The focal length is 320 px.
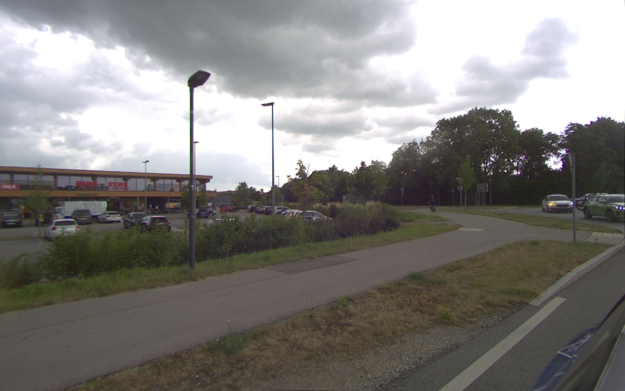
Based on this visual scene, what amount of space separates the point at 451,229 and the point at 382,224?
3789mm

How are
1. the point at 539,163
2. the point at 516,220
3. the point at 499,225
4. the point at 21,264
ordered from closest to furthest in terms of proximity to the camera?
the point at 21,264
the point at 499,225
the point at 516,220
the point at 539,163

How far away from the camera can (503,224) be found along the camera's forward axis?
1589 cm

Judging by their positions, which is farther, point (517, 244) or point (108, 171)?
point (108, 171)

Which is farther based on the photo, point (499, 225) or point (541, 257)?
point (499, 225)

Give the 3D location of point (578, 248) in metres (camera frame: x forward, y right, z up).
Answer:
(8.28, 6.92, -1.40)

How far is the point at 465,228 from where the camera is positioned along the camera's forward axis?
14.9 meters

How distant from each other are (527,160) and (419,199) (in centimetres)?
1962

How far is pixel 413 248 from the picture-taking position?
9.39 metres

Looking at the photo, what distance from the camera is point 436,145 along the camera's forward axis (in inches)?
2350

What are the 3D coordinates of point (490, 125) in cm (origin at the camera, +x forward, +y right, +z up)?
(5200, 2935, 1026)

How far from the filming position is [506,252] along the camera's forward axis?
26.1 ft

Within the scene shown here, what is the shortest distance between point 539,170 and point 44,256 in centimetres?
6853

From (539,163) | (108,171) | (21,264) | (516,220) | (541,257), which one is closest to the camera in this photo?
(541,257)

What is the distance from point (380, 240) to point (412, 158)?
236 ft

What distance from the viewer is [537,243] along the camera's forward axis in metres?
8.99

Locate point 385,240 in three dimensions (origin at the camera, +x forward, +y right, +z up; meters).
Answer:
(11.05, 2.65, -1.60)

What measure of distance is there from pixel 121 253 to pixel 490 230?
44.0 feet

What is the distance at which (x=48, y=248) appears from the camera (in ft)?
28.6

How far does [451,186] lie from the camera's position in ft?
195

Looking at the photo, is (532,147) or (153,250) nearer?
(153,250)

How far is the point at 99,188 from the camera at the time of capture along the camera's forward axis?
204 feet

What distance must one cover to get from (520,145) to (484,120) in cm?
688
